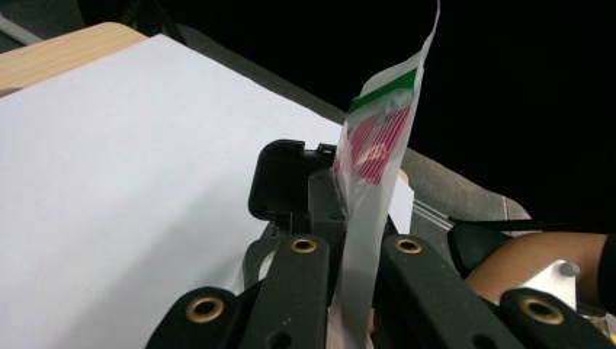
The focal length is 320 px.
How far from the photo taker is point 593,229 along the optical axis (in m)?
1.098

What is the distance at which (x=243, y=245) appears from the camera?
1.106ft

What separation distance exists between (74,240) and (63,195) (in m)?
0.054

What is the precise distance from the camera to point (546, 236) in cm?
39.0

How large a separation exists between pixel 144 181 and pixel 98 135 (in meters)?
0.085

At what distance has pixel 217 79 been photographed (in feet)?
1.674

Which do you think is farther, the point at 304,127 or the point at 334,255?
the point at 304,127

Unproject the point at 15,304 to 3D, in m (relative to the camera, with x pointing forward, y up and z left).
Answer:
(0.241, -0.100, 0.225)

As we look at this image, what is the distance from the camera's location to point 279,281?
0.061 metres

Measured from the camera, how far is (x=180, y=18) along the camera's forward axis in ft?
4.573

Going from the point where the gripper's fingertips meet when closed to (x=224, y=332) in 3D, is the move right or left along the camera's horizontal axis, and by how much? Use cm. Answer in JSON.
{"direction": "left", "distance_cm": 2.3}

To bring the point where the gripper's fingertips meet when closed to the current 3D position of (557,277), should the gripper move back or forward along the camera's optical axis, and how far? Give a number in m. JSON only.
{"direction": "forward", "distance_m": 0.027}

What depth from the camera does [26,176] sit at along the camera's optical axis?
0.308 meters

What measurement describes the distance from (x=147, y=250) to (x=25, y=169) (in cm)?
15.1

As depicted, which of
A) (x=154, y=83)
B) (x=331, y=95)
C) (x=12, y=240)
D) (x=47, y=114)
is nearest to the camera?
(x=12, y=240)

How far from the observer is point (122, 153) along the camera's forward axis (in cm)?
36.2

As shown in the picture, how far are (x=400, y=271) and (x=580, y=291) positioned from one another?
445 millimetres

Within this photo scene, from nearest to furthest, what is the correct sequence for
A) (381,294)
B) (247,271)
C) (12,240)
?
1. (381,294)
2. (247,271)
3. (12,240)

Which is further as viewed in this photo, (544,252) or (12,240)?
(544,252)

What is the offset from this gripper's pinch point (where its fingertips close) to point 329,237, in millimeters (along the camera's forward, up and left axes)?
(-29, -9, 4)

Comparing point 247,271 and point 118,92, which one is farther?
point 118,92

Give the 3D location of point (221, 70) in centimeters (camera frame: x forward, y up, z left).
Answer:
(53.0, 17.5, 14.6)

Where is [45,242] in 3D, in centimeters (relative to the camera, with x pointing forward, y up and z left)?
(27.6, -6.0, 23.2)

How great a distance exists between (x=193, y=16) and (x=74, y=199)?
129.1 cm

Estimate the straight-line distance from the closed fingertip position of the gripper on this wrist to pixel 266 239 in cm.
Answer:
15.3

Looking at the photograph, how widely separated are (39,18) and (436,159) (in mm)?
1990

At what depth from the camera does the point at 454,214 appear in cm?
148.8
